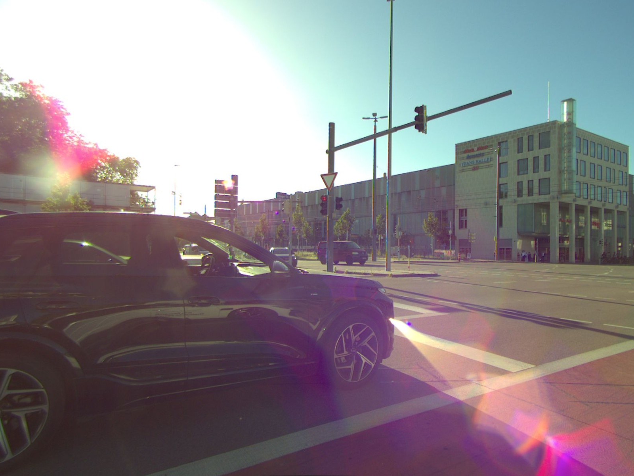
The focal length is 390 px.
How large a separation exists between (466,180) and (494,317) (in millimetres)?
70014

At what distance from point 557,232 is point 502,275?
60455 millimetres

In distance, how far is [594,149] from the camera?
68223mm

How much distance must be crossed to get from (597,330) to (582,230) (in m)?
71.6

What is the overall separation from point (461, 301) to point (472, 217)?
66390 mm

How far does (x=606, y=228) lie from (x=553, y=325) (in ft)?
266

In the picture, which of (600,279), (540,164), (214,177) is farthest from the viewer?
(540,164)

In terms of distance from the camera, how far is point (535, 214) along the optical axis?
64000 millimetres

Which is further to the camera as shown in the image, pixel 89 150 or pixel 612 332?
pixel 89 150

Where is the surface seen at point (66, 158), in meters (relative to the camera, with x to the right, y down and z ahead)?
(-31.14, -9.48, 48.08)

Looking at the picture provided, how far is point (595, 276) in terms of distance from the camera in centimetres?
1866

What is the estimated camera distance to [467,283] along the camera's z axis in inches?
552

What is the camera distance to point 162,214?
3.25 metres

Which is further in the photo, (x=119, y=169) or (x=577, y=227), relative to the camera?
(x=577, y=227)

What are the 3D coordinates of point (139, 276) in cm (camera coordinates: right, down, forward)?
(-137, 29, 299)

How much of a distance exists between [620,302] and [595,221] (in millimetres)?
72113

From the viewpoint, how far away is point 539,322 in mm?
7368

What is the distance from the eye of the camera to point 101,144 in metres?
64.8

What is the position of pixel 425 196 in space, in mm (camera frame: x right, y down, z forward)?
(22064, -8172, 80036)

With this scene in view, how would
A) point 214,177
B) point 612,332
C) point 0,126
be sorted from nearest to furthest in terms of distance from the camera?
point 612,332 → point 214,177 → point 0,126

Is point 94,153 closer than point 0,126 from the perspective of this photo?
No

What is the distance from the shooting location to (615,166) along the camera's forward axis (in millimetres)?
73004

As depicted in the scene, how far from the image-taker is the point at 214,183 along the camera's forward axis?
107ft
